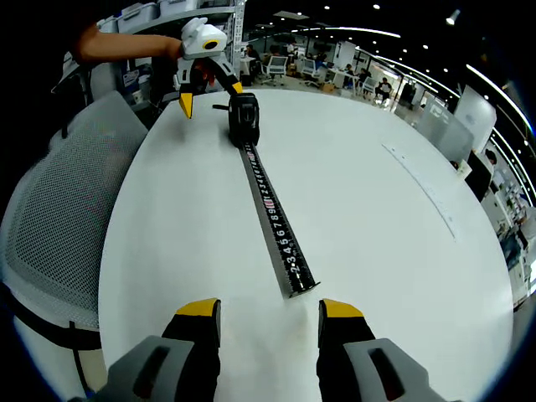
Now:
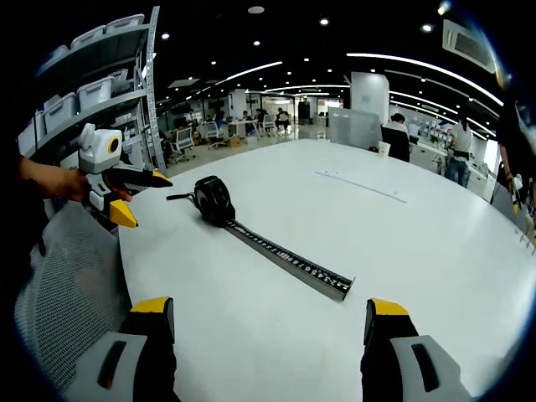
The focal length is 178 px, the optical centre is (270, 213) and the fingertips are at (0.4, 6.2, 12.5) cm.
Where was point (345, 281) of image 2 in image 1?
[308, 278]
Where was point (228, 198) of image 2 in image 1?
[255, 120]
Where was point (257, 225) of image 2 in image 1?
[272, 162]
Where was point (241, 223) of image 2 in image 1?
[258, 150]
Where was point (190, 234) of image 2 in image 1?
[206, 144]
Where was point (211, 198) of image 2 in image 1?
[236, 113]
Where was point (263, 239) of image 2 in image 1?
[265, 175]
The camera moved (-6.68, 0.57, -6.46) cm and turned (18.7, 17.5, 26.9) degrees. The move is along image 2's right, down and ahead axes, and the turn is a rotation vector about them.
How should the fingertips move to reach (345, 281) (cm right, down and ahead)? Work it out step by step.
In image 1: (308, 278)
Lens distortion: too large to triangulate
Depth by eye ≈ 19.3 cm
Right of the camera ≈ 9.2 cm
Down from the camera ≈ 8.3 cm
Offset = (right, down, depth) − fingertips = (9.2, 8.3, 19.3) − (0.4, 6.2, 12.5) = (8.8, 2.1, 6.8) cm
Between the fingers? no
